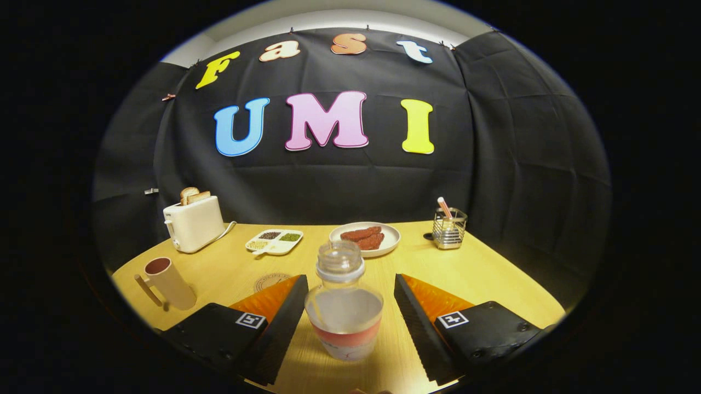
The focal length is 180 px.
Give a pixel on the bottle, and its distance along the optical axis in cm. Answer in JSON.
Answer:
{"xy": [344, 306], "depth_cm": 10.6}

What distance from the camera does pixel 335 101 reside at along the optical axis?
25.46 inches

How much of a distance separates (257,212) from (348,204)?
0.416 m

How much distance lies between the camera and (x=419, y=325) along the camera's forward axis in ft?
0.234

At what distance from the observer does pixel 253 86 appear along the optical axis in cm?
58.8

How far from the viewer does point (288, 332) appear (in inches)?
2.97

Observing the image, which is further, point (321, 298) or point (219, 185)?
point (219, 185)

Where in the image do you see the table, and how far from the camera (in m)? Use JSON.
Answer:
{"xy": [493, 273], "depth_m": 0.268}

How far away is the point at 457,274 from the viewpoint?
29.9 cm

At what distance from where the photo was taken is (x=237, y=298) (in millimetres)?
229

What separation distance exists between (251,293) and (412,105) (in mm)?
933

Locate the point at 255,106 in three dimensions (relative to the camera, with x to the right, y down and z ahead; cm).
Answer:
(-46.0, -51.8, 61.8)

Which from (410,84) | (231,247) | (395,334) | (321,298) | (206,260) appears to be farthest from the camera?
(410,84)

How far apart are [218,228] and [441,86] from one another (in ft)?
4.066

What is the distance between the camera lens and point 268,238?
493 millimetres

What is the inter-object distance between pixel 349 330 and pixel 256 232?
0.579 m

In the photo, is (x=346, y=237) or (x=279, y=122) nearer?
(x=346, y=237)

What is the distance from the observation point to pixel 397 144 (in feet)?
2.316

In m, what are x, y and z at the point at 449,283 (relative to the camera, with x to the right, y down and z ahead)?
(0.179, 0.172, 0.276)
